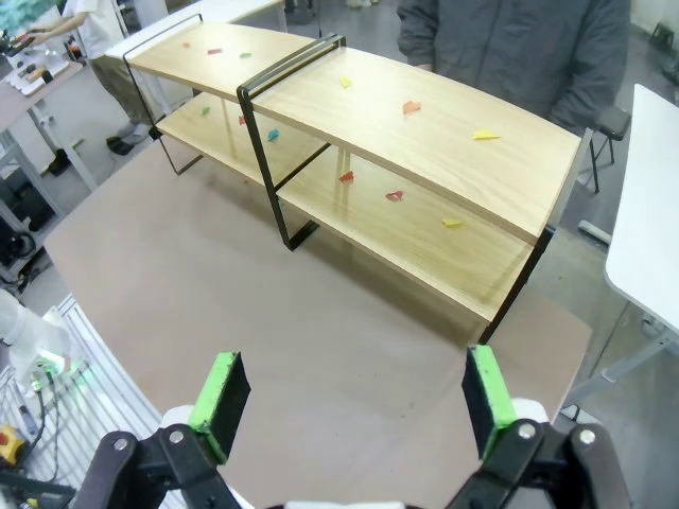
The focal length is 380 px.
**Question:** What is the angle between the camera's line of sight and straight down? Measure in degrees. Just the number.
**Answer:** 35

